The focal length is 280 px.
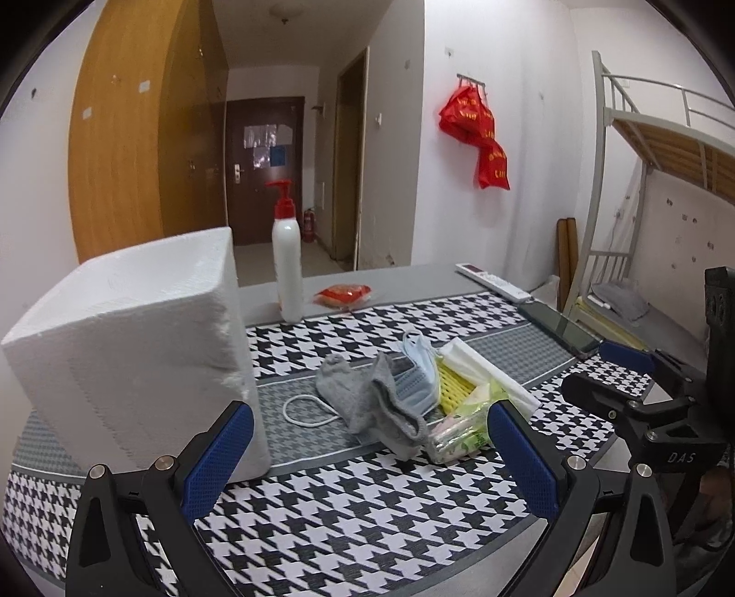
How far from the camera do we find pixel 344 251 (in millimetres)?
2901

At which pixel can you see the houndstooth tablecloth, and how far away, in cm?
(368,505), 17.8 cm

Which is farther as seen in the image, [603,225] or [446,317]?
[603,225]

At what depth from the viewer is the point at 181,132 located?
1117 millimetres

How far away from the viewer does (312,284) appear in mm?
523

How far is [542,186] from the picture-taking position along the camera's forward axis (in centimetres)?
157.7

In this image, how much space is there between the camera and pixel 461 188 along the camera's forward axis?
1385 millimetres

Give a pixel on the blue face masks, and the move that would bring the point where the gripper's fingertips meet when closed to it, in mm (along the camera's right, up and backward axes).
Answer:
(416, 381), offset (42, -22, -118)

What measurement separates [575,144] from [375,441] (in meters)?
2.56

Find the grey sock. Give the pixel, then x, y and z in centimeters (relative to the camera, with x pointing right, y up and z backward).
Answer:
(363, 400), at (-0.5, -6.7, -22.9)

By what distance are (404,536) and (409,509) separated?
2.3 centimetres

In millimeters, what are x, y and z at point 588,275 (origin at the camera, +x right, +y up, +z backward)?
(1237, 247, -1237)

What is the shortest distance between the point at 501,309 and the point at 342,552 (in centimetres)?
45.2

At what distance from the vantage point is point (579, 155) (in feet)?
5.08

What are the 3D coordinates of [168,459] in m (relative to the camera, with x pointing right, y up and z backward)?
(-0.062, -0.043, -0.062)

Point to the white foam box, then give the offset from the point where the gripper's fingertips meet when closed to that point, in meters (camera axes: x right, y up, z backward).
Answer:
[133, 354], offset (-0.121, 0.017, 0.024)

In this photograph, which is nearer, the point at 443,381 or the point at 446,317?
the point at 443,381

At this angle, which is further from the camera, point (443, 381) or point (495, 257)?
point (495, 257)

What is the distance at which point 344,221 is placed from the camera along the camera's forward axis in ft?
9.01

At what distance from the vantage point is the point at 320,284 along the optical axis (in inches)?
20.66

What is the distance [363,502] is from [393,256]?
1.59 m
